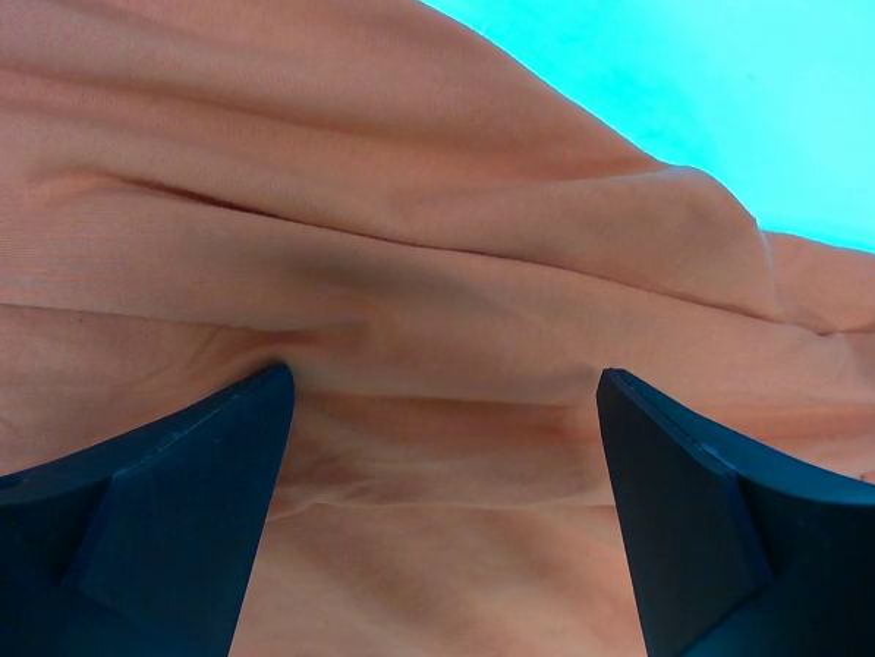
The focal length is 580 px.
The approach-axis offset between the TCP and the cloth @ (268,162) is 3.0cm.
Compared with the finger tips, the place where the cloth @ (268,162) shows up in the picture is higher.
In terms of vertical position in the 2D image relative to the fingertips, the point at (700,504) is further down.
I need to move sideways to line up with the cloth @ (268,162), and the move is 4.0cm to the left.
